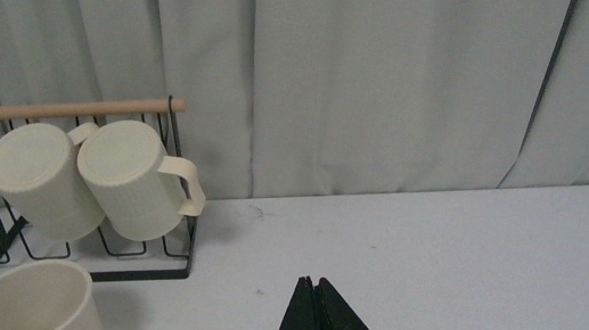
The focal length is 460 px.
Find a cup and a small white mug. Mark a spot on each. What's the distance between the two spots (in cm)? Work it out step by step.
Cup: pixel (33, 321), depth ≈ 39.6 cm
Small white mug: pixel (31, 167), depth ≈ 38.6 cm
Gap across the image ≈ 13.5 cm
Depth gap = 39.6 - 38.6 = 1.0 cm
Total distance = √(gap across the image² + depth gap²) = √(13.5² + 1.0²) = 13.5 cm
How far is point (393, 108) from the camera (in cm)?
52.7
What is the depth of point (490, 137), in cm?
55.2
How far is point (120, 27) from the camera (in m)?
0.450
